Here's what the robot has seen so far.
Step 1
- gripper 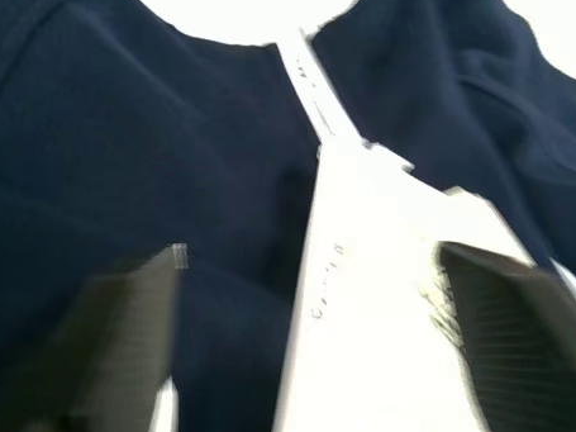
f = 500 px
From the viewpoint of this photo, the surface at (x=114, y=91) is 13.6 centimetres away.
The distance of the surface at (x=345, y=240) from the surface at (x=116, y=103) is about 7.3 centimetres.
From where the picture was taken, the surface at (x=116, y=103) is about 13.5 centimetres away.
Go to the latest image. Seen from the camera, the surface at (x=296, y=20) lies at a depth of 20.5 centimetres.
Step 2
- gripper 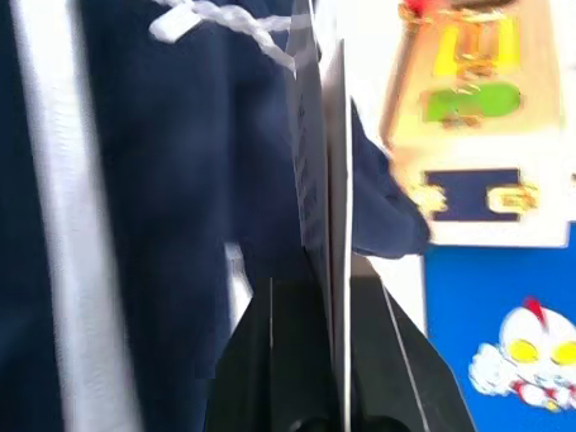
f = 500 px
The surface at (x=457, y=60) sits 47.0 centimetres from the camera.
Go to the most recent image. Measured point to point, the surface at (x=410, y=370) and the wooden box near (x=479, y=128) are 37.6 centimetres apart.
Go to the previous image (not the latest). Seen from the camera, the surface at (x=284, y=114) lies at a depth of 17.6 centimetres.
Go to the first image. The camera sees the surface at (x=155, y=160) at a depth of 13.6 centimetres.
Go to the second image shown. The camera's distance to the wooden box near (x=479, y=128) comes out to 40.3 centimetres.
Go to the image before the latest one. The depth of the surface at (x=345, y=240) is 13.4 centimetres.
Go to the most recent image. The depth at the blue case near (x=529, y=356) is 48.2 centimetres.
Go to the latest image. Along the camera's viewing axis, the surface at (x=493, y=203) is 42.9 centimetres out.
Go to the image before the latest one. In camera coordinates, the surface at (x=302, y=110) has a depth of 18.1 centimetres.
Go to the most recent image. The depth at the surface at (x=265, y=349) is 6.7 centimetres.
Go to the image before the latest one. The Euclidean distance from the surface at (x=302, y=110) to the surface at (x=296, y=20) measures 4.9 centimetres.
